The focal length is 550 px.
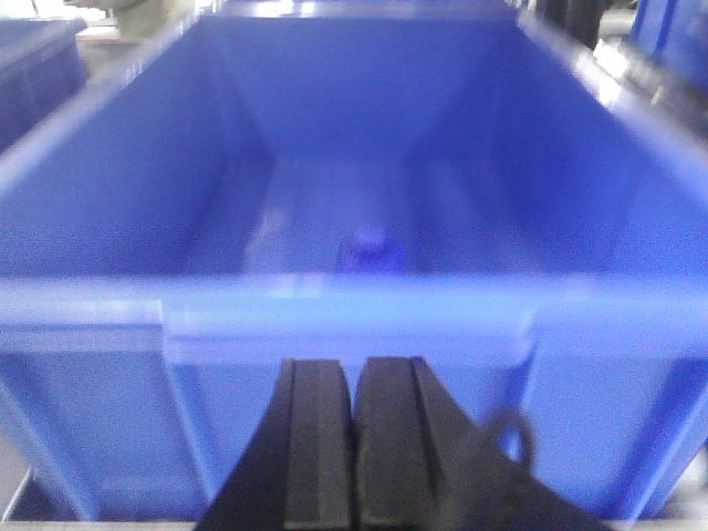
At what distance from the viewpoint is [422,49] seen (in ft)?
1.917

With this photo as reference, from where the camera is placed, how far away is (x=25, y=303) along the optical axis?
0.624 ft

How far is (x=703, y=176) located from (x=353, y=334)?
0.628ft

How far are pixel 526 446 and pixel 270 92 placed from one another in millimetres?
469

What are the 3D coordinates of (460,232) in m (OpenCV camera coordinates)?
(0.101, -0.014, 0.516)

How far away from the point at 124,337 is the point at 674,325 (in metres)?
0.196

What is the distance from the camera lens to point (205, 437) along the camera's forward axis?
241mm

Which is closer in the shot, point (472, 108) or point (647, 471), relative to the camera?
point (647, 471)

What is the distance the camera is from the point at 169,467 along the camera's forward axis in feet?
0.853

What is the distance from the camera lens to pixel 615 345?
0.677ft

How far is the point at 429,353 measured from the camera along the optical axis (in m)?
0.205

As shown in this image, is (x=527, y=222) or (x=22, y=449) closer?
(x=22, y=449)

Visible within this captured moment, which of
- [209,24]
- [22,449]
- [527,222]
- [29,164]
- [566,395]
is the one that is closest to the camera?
[566,395]

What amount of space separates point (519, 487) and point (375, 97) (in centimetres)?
57.7

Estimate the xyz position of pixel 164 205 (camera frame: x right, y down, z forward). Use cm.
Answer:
(-15.1, -3.4, 43.8)

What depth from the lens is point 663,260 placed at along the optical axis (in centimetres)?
28.6

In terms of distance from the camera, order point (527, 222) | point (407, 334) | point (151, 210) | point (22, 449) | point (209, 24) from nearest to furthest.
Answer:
point (407, 334)
point (22, 449)
point (151, 210)
point (527, 222)
point (209, 24)

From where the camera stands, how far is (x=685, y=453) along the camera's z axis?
0.247 meters

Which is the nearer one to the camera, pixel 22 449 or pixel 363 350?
pixel 363 350

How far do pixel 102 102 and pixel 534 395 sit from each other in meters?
0.306

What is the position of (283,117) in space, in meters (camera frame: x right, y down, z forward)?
(-0.079, -0.148, 0.623)

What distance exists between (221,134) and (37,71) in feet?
0.593

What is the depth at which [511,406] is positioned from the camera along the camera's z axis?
227 mm
